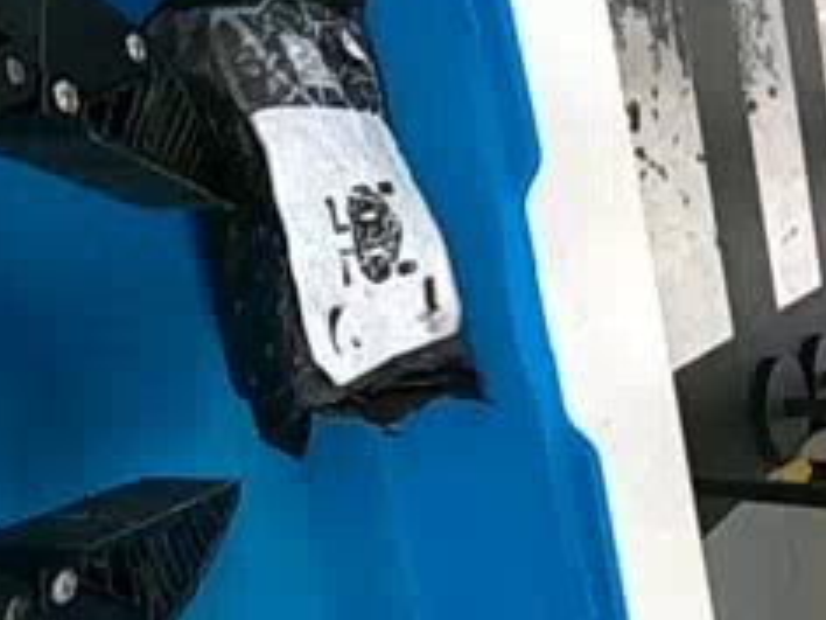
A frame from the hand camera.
* **the white label real-world length (cm):** 7
